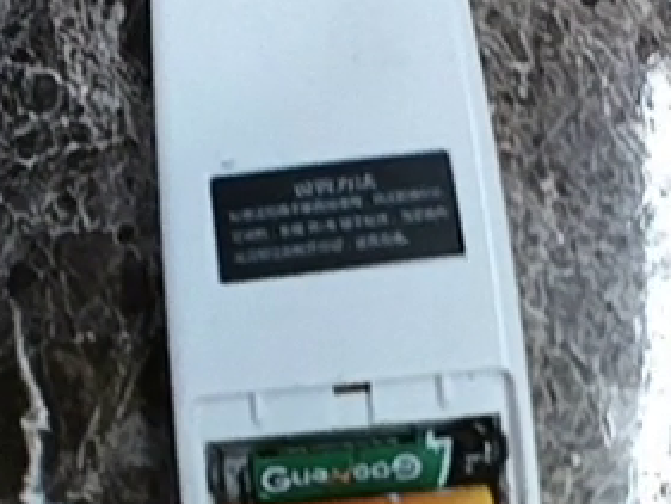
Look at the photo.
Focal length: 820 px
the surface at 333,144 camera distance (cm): 12.5
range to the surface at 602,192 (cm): 14.4
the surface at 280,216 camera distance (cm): 12.3
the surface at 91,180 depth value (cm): 14.3
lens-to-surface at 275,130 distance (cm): 12.6
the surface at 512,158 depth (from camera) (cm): 14.5
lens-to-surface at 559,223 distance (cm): 14.2
